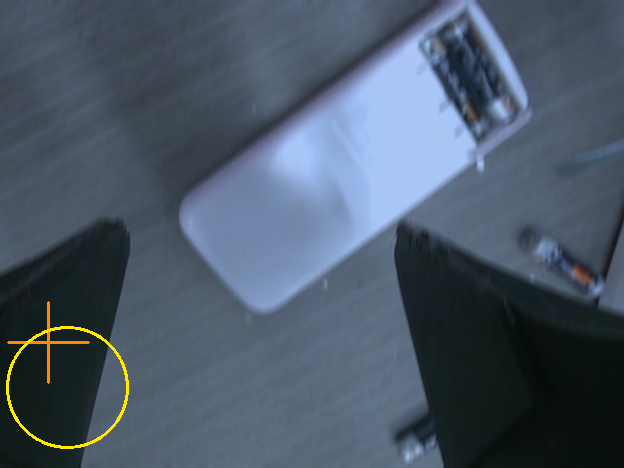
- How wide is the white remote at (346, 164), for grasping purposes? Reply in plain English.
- Something like 2.3 in.
